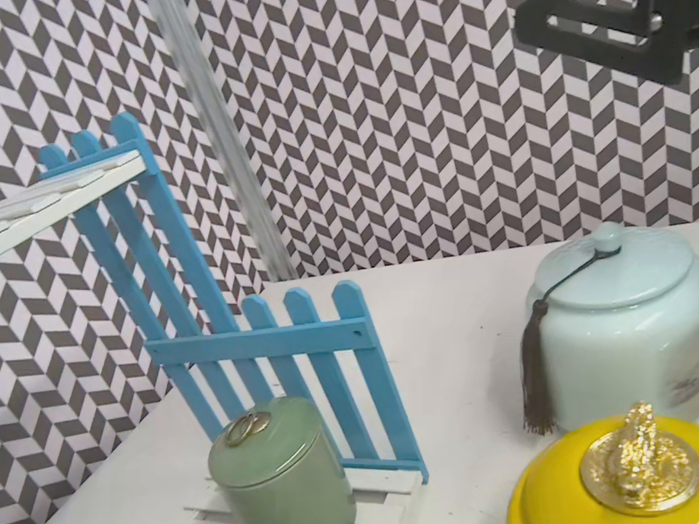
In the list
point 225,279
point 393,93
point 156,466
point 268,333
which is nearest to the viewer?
point 268,333

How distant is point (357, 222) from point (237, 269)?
0.674 ft

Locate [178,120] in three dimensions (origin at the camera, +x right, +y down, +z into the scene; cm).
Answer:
(-24.7, -18.6, 80.3)

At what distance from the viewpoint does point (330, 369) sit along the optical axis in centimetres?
38.7

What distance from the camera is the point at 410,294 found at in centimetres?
66.5

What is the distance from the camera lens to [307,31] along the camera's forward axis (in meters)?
0.752

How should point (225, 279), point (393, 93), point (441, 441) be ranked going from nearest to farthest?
point (441, 441), point (393, 93), point (225, 279)

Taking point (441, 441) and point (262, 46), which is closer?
point (441, 441)

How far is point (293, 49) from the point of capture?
2.535ft

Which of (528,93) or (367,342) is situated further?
(528,93)

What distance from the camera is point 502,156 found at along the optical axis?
2.372ft

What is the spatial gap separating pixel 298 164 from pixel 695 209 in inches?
20.89

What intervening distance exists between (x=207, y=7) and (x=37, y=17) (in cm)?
23.4

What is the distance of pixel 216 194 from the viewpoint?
846 mm

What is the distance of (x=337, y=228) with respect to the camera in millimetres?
882

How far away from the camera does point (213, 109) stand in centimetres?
83.0

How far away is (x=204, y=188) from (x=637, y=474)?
2.371 ft

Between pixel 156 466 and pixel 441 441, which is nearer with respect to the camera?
pixel 441 441

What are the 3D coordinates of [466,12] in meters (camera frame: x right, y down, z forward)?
(0.136, -0.265, 0.667)

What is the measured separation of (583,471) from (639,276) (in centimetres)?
14.8

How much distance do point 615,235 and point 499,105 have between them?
1.234 feet

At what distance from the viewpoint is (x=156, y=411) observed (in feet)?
2.075

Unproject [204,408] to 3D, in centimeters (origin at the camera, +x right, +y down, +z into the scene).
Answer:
(-13.2, 12.8, 47.4)
